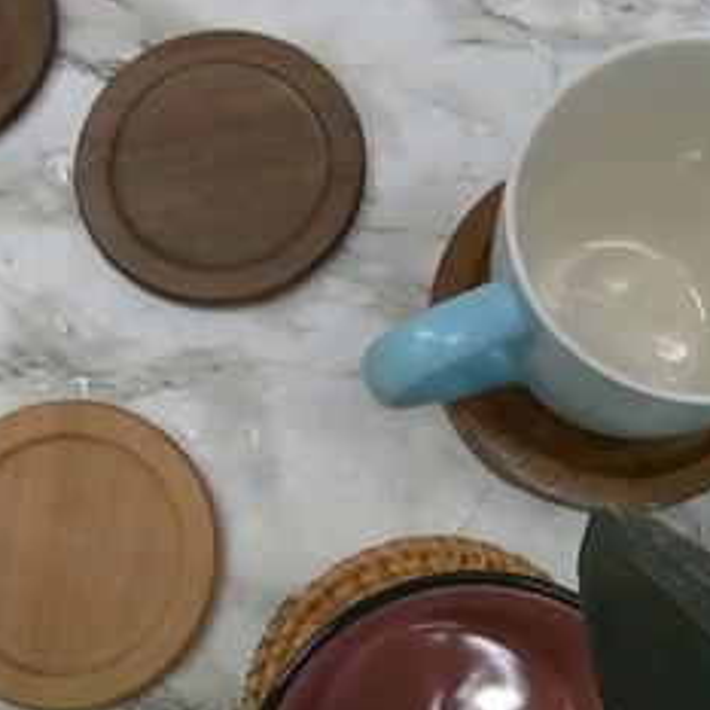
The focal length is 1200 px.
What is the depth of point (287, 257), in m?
0.361
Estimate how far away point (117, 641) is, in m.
0.342
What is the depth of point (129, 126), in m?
0.374
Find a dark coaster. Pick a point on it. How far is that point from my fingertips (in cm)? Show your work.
Where the fingertips would meet: pixel (261, 534), depth ≈ 14.9 cm
Dark coaster: pixel (220, 166), depth ≈ 37.0 cm
Ahead = object depth - fingertip depth = 37.0 - 14.9 = 22.1 cm
Right of the fingertips ≈ -2.3 cm
Down from the fingertips ≈ -8.6 cm
Distance = sqrt(ahead^2 + right^2 + down^2) = sqrt(22.1^2 + (-2.3)^2 + (-8.6)^2) = 23.8 cm
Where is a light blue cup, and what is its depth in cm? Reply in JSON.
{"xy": [699, 205], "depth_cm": 31.3}
